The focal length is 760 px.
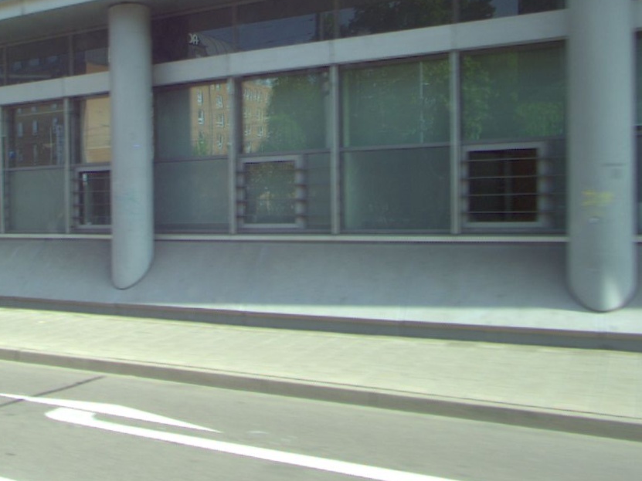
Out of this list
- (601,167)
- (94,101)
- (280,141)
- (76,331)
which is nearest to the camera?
(601,167)

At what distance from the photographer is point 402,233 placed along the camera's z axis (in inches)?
394

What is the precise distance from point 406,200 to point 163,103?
4.07m

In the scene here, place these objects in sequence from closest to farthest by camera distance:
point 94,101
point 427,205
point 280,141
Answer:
point 427,205, point 280,141, point 94,101

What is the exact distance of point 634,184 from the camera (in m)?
8.55

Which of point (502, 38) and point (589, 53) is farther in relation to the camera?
point (502, 38)

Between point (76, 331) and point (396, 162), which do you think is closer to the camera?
point (76, 331)

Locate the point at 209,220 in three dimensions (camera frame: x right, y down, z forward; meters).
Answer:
(-1.64, -0.28, 11.08)

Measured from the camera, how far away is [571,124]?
8.84m

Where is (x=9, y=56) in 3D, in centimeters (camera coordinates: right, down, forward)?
(-536, -308, 1236)

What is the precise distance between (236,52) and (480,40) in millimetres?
3268

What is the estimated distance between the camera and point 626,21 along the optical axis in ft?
27.7

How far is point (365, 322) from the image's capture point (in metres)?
9.22

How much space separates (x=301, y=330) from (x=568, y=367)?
310 centimetres

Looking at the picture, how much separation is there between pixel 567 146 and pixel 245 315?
4231 millimetres

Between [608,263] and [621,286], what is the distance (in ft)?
0.86

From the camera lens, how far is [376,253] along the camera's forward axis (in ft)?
32.3

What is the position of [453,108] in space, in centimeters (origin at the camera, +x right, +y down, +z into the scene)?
(153, -152, 955)

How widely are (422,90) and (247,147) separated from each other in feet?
8.35

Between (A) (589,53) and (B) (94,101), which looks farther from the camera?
(B) (94,101)

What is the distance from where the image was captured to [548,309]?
8725 mm

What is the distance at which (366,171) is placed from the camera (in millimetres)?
10205

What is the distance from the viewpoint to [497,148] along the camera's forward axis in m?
9.61
